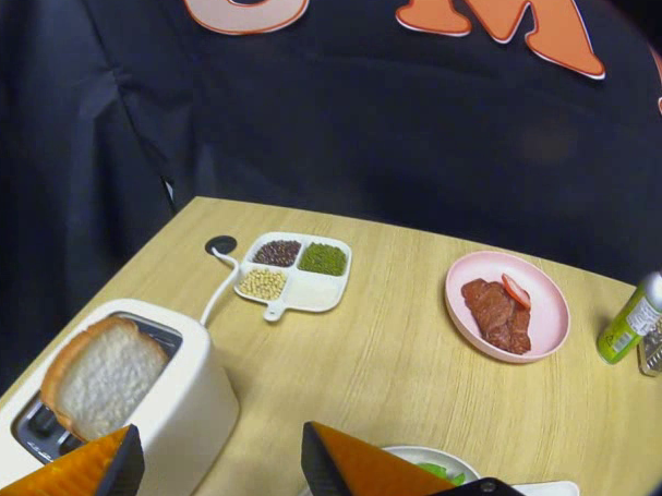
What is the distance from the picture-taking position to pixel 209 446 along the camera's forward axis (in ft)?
0.83

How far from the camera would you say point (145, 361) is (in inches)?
7.64

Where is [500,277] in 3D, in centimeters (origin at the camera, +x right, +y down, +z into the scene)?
(27.2, 4.3, 52.1)

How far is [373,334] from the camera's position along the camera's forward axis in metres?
0.44

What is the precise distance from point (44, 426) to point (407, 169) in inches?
27.89

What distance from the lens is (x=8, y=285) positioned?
1.911 ft

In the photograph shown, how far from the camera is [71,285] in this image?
2.566 feet

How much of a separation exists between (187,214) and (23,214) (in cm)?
42.8

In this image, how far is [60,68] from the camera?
22.52 inches

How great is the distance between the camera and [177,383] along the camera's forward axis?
197mm

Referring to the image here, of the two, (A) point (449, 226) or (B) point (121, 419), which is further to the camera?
(A) point (449, 226)

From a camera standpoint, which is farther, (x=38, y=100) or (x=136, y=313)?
(x=38, y=100)

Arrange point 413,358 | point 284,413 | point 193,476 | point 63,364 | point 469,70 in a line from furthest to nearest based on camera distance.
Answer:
1. point 469,70
2. point 413,358
3. point 284,413
4. point 193,476
5. point 63,364

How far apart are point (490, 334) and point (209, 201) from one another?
600 millimetres

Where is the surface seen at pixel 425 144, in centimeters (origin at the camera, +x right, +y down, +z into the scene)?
(18.9, -22.0, 63.5)

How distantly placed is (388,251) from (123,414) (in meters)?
0.49

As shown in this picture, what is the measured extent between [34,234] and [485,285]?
96.4 cm

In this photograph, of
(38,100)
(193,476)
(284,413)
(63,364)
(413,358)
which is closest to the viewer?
(63,364)

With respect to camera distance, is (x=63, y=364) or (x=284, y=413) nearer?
(x=63, y=364)

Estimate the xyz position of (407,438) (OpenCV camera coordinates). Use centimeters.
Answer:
(9.7, 22.2, 32.5)

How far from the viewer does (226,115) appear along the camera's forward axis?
2.542 feet

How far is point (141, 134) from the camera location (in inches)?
32.11

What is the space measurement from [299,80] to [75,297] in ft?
2.83
